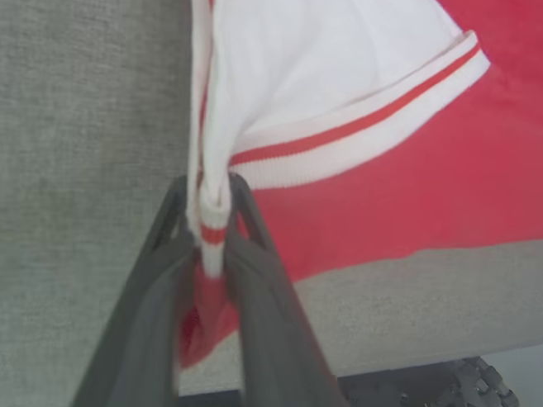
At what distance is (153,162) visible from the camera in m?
0.153

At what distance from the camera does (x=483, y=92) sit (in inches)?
8.57

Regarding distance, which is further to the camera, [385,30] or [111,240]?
[385,30]

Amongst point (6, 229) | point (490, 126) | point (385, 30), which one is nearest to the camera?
point (6, 229)

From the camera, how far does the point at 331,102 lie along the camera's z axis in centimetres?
16.9

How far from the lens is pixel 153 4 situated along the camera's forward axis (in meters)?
0.143

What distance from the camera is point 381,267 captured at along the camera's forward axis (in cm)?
22.8

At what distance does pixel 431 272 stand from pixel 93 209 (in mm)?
188

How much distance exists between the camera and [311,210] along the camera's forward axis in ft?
0.600

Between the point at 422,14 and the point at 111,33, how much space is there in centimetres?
14.3

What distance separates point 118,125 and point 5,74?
1.63 inches

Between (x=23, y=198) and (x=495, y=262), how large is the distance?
0.264m

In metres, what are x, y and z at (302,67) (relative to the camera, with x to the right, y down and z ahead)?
(0.012, -0.052, 0.153)

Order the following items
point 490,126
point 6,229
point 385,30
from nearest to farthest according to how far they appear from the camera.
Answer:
point 6,229 → point 385,30 → point 490,126

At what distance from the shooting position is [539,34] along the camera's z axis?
0.231 metres

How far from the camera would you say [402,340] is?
0.250 metres

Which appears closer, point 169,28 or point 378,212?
point 169,28

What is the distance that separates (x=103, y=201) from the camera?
0.484 ft

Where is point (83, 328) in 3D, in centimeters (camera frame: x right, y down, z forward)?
(-7.2, 4.8, 15.5)

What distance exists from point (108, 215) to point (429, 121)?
0.500 ft

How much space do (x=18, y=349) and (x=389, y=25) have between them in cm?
20.3

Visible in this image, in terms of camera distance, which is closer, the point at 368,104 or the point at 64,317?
the point at 64,317

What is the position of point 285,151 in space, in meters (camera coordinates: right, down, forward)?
(0.005, -0.021, 0.165)
